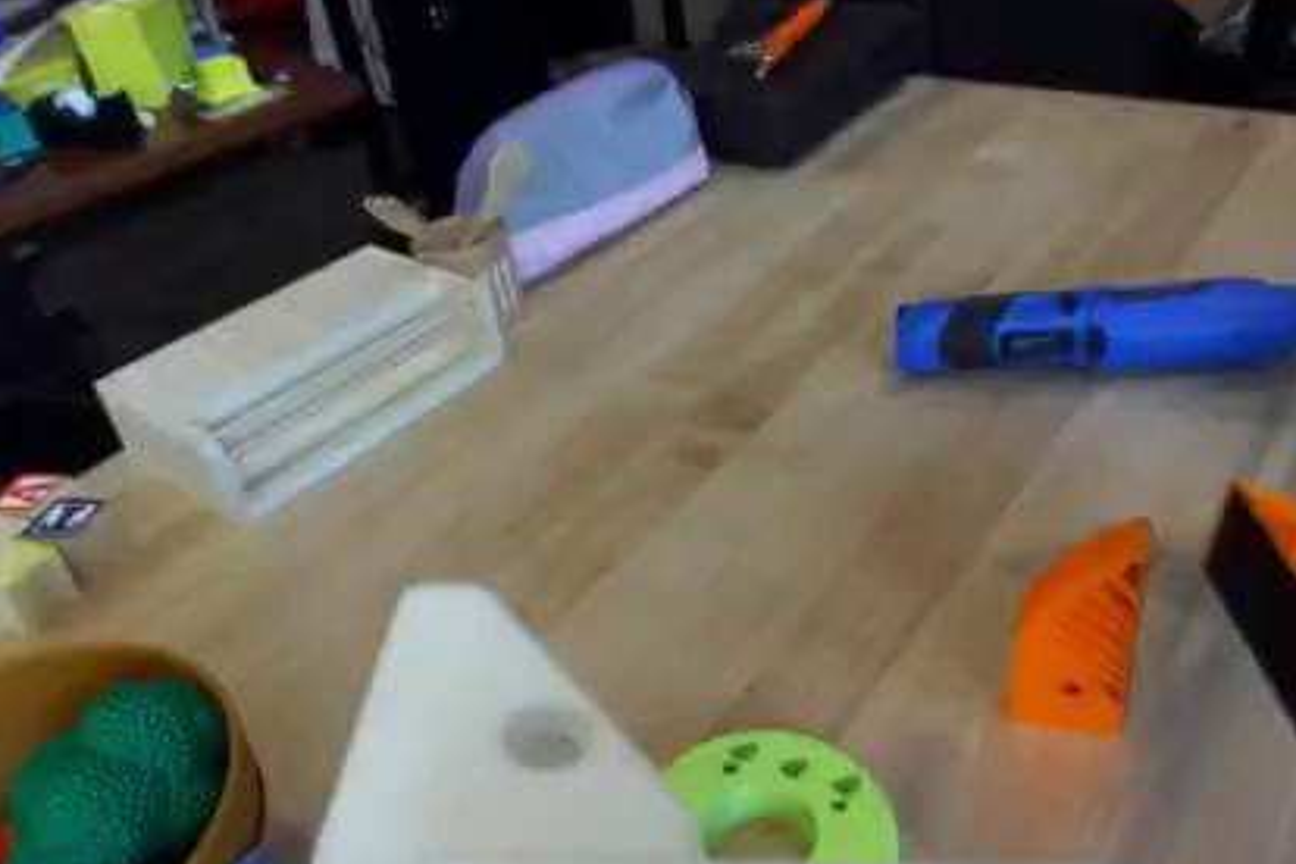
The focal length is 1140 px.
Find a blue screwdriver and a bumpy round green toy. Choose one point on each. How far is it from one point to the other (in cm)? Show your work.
Blue screwdriver: pixel (1222, 324), depth ~ 56.0 cm
Bumpy round green toy: pixel (117, 787), depth ~ 31.0 cm
Gap in the image plane ~ 44.6 cm
Depth gap = 56.0 - 31.0 = 25.0 cm
Total distance = sqrt(gap in the image plane**2 + depth gap**2) = sqrt(44.6**2 + 25.0**2) = 51.1 cm
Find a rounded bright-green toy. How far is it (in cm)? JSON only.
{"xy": [756, 777], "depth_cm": 39.3}
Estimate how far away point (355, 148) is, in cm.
336.6
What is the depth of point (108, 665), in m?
0.36
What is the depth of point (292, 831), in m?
0.42
